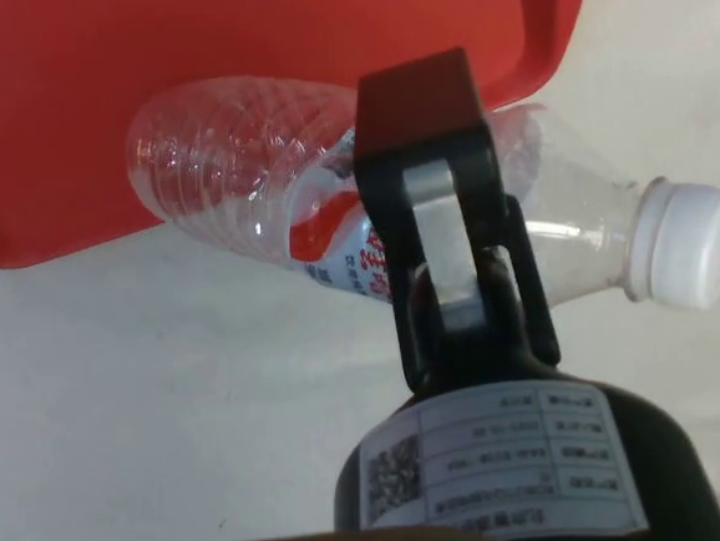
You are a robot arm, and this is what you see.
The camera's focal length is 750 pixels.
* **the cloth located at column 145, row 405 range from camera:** 56.1 cm
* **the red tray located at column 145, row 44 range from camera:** 38.5 cm
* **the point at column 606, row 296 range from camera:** 57.1 cm
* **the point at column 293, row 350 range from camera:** 55.0 cm
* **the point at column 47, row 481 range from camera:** 59.8 cm
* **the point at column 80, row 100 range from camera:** 39.8 cm
